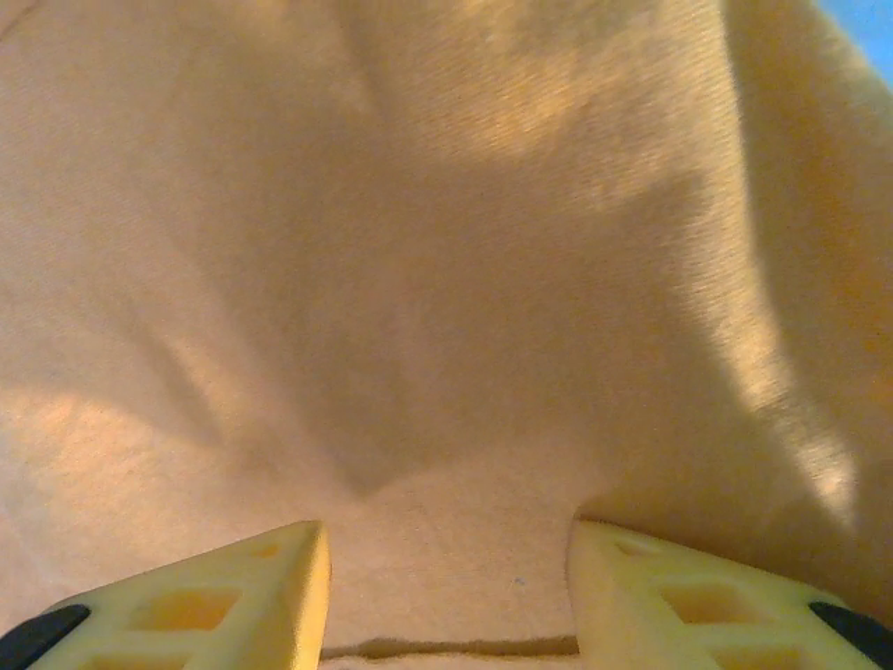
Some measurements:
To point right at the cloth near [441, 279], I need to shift one millimetre left and forty-two millimetres up.
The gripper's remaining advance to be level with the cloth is seventeen millimetres.
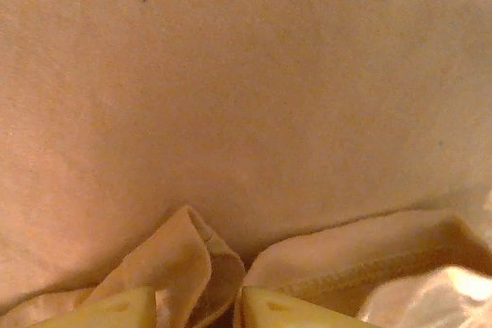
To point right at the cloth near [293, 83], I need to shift twenty-four millimetres right and fifty millimetres up.
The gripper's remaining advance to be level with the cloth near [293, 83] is twenty-five millimetres.
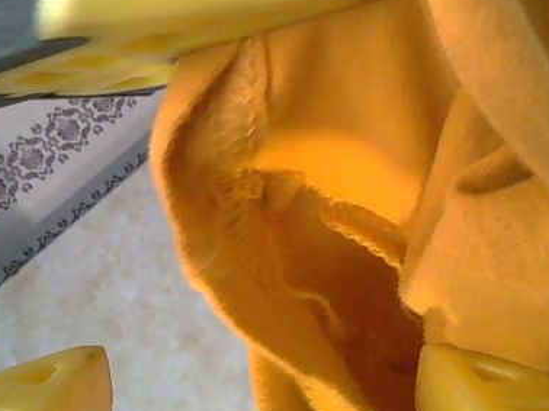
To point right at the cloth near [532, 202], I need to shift thirty-four millimetres right and thirty-five millimetres up.
